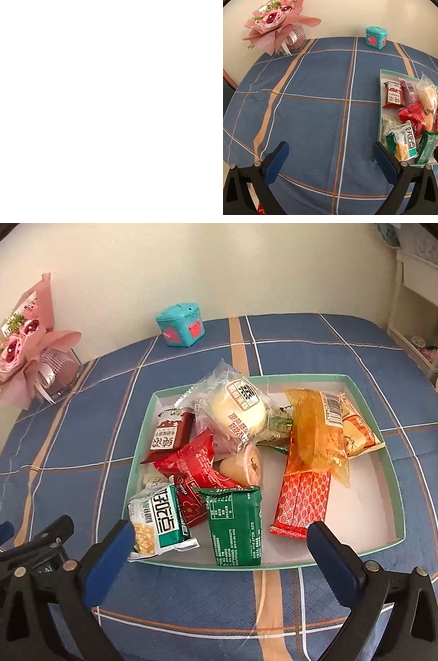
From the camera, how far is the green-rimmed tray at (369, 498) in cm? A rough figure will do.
18 centimetres
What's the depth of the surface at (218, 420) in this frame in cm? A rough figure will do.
19 centimetres
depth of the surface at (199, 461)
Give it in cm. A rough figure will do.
19 centimetres
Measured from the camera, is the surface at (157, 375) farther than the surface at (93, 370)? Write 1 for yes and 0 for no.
0
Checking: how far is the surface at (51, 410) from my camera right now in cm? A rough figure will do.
43 centimetres
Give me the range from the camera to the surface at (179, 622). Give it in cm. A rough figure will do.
14 centimetres
